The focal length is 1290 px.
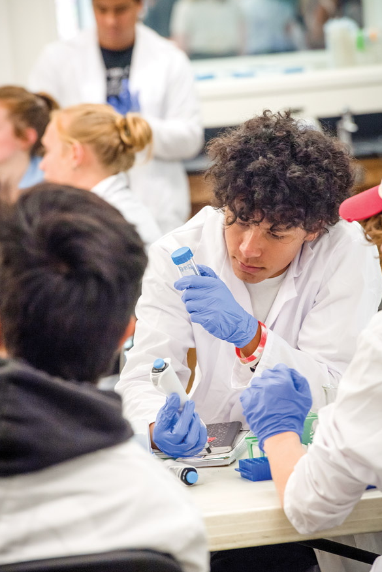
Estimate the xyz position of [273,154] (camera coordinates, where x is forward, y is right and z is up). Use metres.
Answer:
(2.84, 0.18, 0.29)

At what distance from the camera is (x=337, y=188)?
9.78 feet

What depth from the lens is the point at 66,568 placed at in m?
1.24

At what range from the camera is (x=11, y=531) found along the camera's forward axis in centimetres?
131

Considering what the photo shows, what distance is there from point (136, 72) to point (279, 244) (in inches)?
147

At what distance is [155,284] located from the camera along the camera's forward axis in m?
3.10

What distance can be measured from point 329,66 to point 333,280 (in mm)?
6100

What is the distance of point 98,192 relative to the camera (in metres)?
4.26

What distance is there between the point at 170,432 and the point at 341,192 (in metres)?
0.93

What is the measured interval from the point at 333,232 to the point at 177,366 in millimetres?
521

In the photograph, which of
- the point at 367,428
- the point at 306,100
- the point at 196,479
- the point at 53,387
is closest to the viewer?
the point at 53,387

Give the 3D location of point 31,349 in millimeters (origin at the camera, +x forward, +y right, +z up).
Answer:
(1417, -175, -70)

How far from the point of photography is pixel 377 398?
176cm

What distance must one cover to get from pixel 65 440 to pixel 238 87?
295 inches

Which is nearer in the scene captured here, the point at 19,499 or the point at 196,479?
the point at 19,499

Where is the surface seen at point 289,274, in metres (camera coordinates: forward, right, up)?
(3.16, 0.24, 0.03)

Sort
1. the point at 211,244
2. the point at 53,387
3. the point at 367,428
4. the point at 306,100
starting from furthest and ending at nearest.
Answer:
the point at 306,100 > the point at 211,244 > the point at 367,428 > the point at 53,387

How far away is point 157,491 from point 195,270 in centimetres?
144

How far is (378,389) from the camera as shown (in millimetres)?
1756

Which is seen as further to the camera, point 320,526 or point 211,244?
point 211,244

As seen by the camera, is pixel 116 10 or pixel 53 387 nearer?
pixel 53 387

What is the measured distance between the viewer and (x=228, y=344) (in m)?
3.12

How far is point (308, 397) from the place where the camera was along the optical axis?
2.19 meters
